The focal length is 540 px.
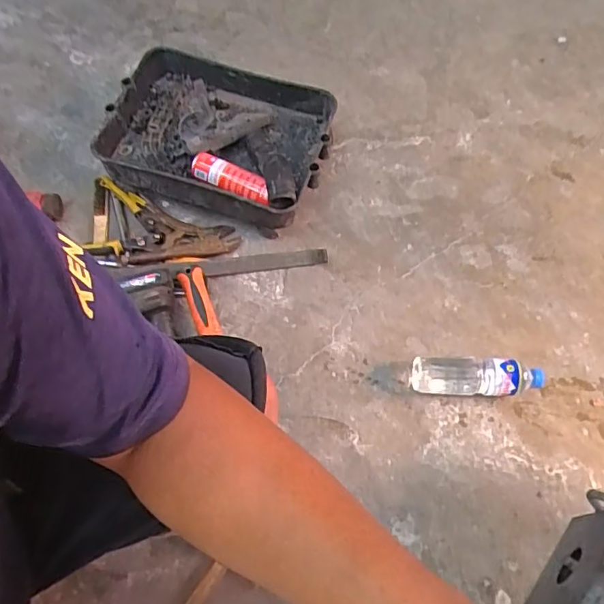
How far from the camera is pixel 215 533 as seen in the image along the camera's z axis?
0.33 m

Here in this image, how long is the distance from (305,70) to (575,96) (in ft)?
1.96

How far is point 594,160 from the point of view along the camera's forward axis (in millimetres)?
1134

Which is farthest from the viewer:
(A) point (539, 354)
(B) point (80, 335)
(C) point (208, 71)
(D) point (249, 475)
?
(C) point (208, 71)

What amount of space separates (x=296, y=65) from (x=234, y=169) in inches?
16.24

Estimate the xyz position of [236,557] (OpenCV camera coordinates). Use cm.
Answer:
(-3.9, 15.4, 32.4)

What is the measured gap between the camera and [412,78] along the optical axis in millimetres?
1210

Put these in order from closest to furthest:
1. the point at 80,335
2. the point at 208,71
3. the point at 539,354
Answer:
the point at 80,335, the point at 539,354, the point at 208,71

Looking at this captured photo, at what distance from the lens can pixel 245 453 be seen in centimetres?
33.7

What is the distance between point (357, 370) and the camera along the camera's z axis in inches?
36.10

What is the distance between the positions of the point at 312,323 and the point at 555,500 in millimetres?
479

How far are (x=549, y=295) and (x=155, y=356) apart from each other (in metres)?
0.85

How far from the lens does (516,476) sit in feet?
2.80

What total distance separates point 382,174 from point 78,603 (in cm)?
89.0

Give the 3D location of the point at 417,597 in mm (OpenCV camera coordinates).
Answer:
(60, 154, 280)

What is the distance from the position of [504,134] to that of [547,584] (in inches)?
36.67

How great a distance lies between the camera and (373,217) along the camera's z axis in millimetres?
1025

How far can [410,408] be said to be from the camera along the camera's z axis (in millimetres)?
891

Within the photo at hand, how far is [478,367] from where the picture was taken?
88.2 centimetres

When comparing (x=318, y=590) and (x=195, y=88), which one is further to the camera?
(x=195, y=88)

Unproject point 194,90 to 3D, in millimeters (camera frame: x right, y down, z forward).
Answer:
(-204, -402, 1020)

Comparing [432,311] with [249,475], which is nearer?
[249,475]

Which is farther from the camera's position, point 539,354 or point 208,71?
point 208,71
